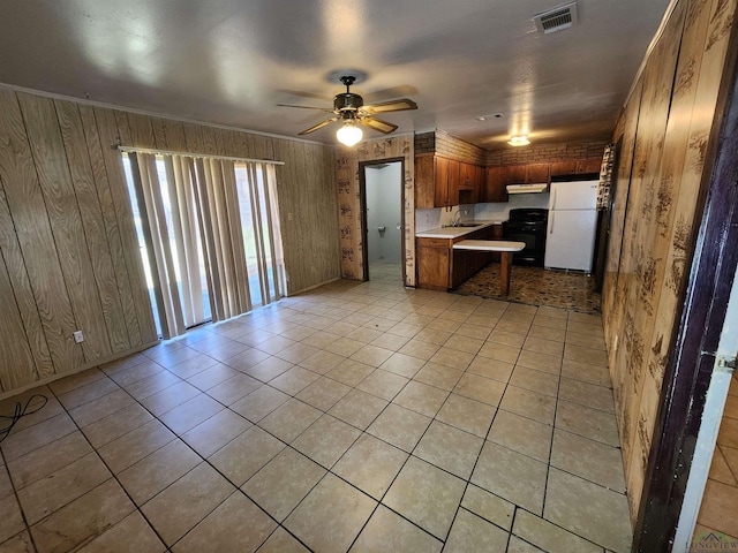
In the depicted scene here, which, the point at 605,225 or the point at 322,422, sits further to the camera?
the point at 605,225

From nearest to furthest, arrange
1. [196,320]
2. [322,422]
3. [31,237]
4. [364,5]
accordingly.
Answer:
[364,5]
[322,422]
[31,237]
[196,320]

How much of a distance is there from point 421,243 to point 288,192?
7.42ft

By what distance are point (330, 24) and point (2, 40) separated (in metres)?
1.89

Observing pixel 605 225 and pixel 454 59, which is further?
pixel 605 225

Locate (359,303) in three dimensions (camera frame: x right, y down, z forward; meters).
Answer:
(-0.15, 0.40, 4.61)

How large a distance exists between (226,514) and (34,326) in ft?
8.53

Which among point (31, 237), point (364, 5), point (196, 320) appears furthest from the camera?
point (196, 320)

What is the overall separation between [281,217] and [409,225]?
204 cm

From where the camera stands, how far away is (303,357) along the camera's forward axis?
3.07 meters

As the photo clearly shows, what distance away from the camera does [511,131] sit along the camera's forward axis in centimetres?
486

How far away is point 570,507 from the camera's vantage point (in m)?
1.51

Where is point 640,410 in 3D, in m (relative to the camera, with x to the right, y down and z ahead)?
(1.28, 0.63, 1.46)

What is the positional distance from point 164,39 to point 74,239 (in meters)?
2.09

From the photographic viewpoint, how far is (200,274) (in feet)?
12.6

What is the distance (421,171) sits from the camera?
4.81 m

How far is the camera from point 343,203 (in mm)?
5684

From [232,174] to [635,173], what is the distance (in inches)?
164

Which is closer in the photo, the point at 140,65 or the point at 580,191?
the point at 140,65

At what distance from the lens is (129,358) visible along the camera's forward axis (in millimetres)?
3201

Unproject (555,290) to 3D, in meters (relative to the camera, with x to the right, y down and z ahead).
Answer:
(2.87, 0.22, 4.78)

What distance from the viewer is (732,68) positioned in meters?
0.88

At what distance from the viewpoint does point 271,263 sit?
4.78 meters
